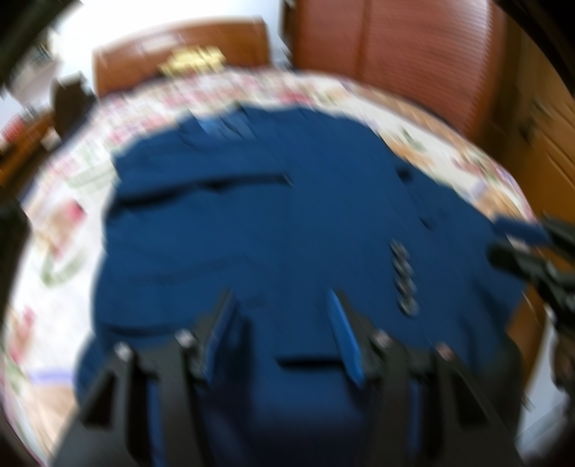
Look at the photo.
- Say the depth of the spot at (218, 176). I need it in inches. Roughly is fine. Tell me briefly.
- Estimated at 10 inches.
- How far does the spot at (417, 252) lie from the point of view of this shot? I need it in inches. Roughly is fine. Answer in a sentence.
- I'd say 7 inches.
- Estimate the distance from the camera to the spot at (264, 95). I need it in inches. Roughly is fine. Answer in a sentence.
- It's roughly 26 inches from the lens.
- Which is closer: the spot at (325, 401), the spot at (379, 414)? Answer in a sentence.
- The spot at (379, 414) is the nearer one.
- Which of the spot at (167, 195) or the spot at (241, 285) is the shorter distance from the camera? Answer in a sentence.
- It's the spot at (241, 285).
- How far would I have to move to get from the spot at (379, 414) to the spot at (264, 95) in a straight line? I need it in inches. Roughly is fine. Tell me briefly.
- ~33 inches
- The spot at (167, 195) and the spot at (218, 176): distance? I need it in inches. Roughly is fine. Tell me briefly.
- 3 inches or so.
